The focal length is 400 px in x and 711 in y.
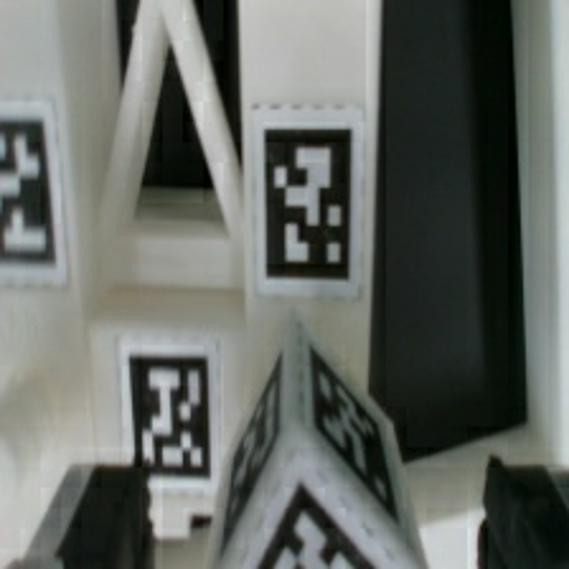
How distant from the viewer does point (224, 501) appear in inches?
3.35

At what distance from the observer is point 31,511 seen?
4.19 inches

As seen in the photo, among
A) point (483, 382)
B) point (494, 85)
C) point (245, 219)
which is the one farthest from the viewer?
point (483, 382)

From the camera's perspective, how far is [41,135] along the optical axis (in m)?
0.091

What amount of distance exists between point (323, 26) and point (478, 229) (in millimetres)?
134

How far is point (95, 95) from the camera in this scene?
103 mm

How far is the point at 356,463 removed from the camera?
0.240ft

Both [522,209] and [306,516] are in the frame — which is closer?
[306,516]

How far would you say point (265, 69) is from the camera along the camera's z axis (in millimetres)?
87

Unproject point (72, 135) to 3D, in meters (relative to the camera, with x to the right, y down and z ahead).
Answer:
(-0.049, -0.019, 0.092)

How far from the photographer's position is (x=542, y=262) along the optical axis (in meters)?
0.180

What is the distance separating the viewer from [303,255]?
0.093 m

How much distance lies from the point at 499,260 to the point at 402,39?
0.248ft

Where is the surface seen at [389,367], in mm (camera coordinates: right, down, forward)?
(51, 25, 203)

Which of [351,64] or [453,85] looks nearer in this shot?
[351,64]

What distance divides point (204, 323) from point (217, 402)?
1.2cm

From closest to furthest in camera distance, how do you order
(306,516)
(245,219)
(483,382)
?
(306,516), (245,219), (483,382)

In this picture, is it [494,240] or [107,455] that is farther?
[494,240]

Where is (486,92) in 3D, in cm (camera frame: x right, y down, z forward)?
(8.8, -4.7, 18.0)

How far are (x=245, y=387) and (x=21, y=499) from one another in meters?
0.062

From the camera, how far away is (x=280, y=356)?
0.086 m

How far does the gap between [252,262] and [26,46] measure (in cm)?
5.6

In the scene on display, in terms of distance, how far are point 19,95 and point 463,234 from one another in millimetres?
175
